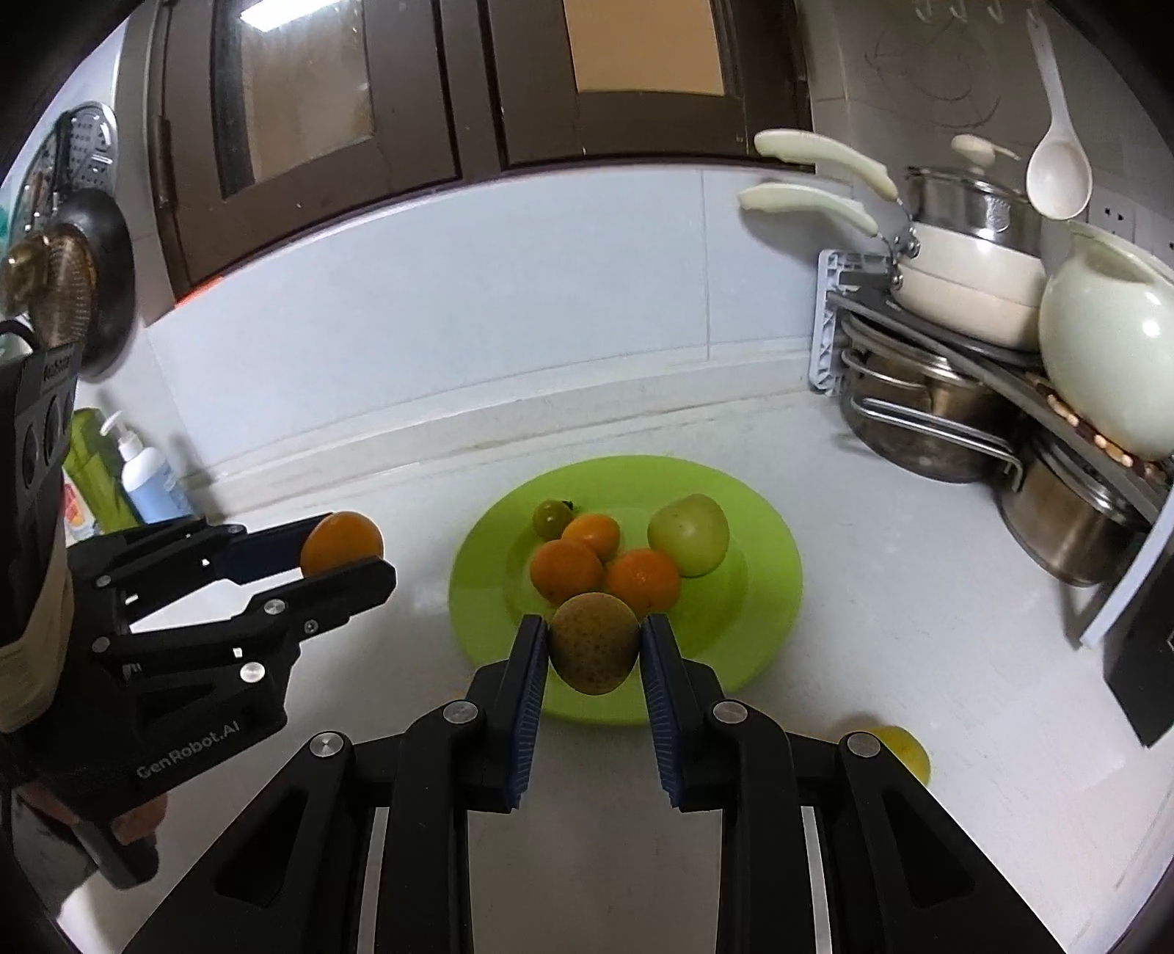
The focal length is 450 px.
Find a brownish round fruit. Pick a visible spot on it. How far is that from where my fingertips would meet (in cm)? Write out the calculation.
Where the fingertips would meet: at (596, 629), depth ≈ 12.9 cm
Brownish round fruit: at (595, 643), depth ≈ 10.9 cm
Ahead = object depth − fingertip depth = 10.9 − 12.9 = -2.0 cm
Right of the fingertips ≈ 0.0 cm
Down from the fingertips ≈ -0.2 cm
Straight-line distance = √(ahead² + right² + down²) = √((-2.0)² + 0.0² + (-0.2)²) = 2.0 cm
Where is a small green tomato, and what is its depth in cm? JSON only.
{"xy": [552, 518], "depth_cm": 30.8}
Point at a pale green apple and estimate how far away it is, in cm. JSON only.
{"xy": [688, 534], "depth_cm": 25.7}
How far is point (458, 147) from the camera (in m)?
0.322
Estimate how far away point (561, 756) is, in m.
0.202
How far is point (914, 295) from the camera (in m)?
0.283
